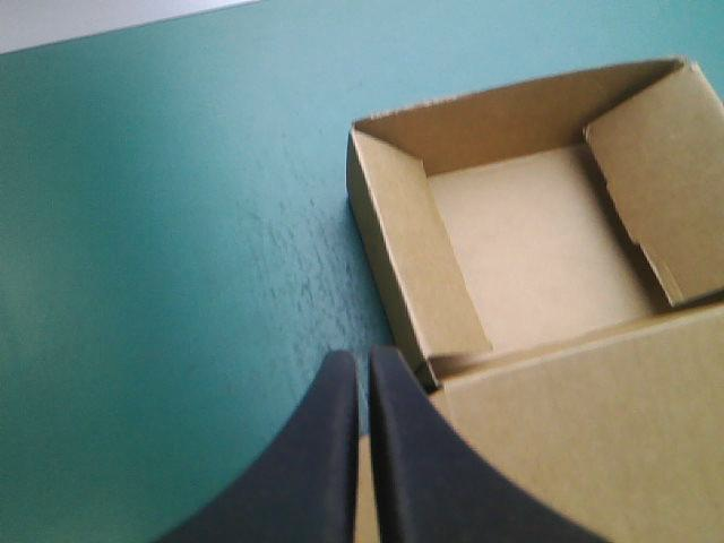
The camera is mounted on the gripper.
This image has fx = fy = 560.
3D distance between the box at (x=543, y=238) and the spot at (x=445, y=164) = 0.110 metres
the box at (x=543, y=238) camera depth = 0.501 metres
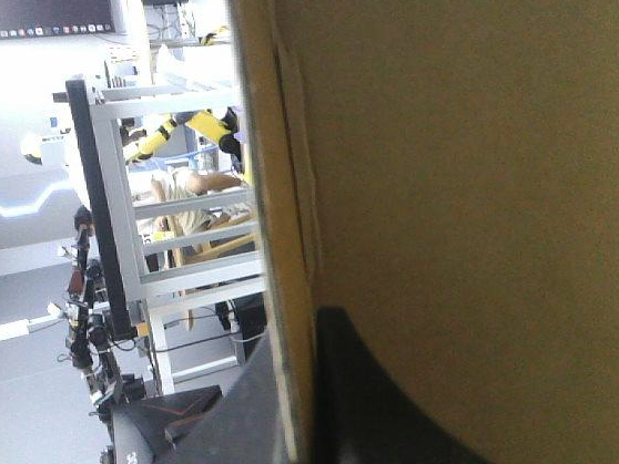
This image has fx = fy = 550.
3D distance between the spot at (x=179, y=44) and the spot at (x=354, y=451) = 3.366 metres
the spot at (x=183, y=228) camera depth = 3.055 metres
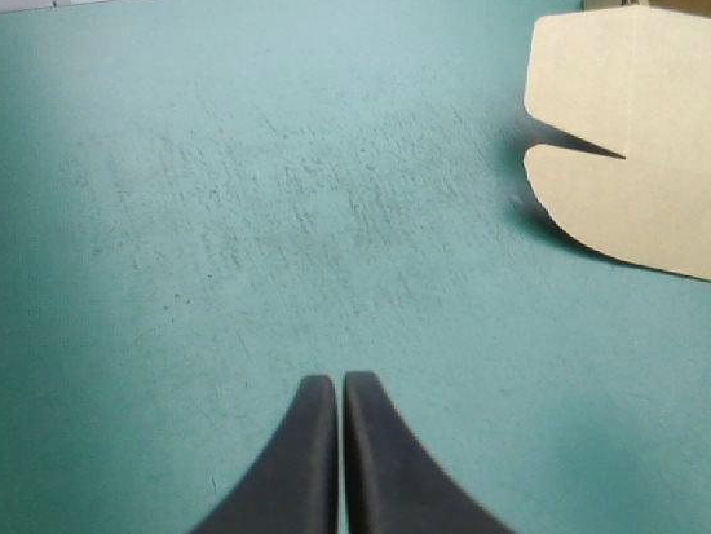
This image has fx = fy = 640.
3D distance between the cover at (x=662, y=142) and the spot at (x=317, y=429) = 0.604 metres
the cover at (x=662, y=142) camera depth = 0.605 metres
